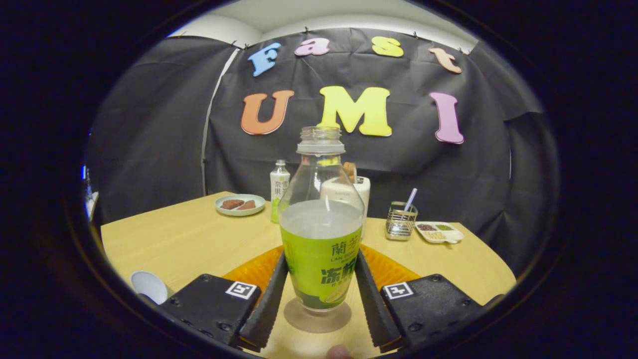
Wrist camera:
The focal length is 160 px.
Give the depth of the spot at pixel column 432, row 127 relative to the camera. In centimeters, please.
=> ~53 cm
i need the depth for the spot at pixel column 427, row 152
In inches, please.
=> ~22 in
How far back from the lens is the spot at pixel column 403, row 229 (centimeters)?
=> ~41 cm
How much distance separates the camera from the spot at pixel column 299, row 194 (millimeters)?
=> ~103 mm
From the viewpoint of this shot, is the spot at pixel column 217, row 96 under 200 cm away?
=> yes
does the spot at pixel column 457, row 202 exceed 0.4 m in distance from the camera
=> yes
